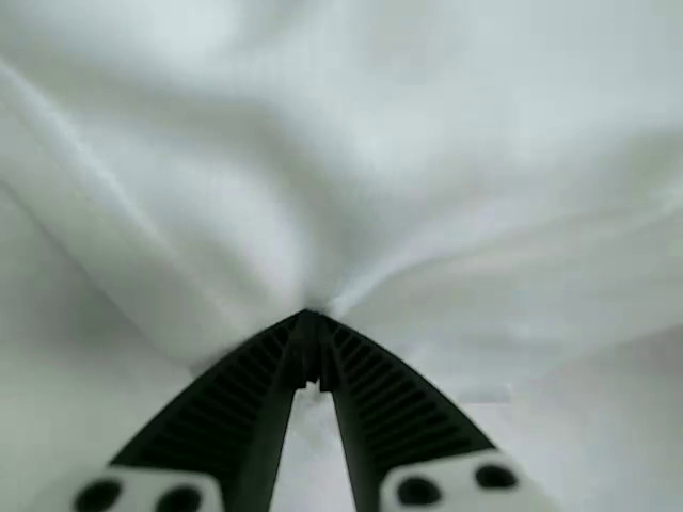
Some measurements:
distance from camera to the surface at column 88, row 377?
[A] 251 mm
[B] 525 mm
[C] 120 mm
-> C
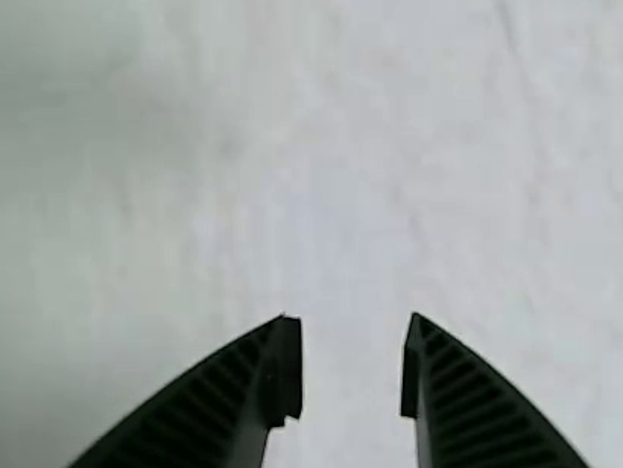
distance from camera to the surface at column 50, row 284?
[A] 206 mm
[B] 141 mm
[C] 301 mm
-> A
